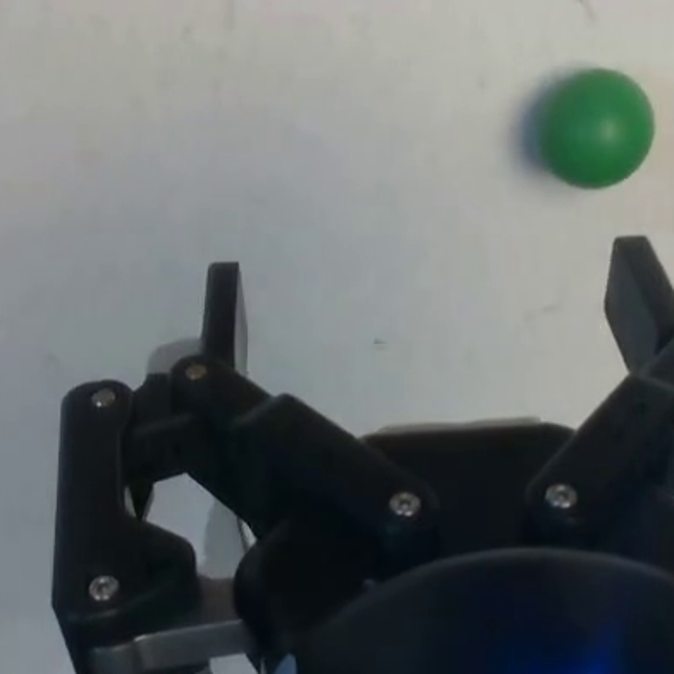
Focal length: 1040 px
<question>what is distance of the ball to the camera</question>
<answer>380 mm</answer>
<question>Quick check: width of the ball?</question>
<answer>40 mm</answer>
